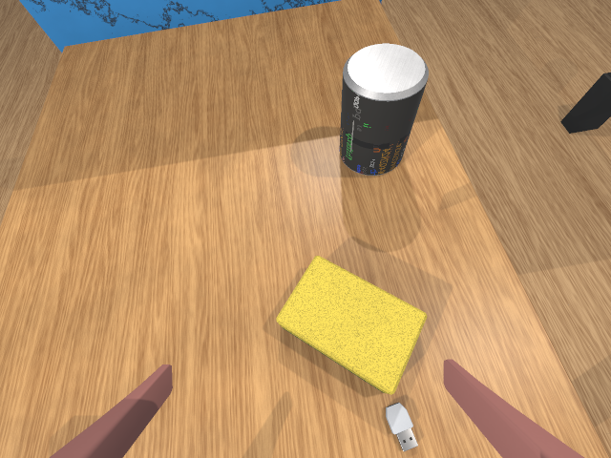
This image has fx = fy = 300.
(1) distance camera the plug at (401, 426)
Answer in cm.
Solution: 22.8
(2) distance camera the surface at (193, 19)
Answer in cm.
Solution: 50.3
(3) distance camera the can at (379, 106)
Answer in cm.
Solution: 25.4
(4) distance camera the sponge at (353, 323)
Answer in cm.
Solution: 24.1
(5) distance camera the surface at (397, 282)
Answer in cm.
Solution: 28.5
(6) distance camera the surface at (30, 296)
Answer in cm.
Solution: 30.6
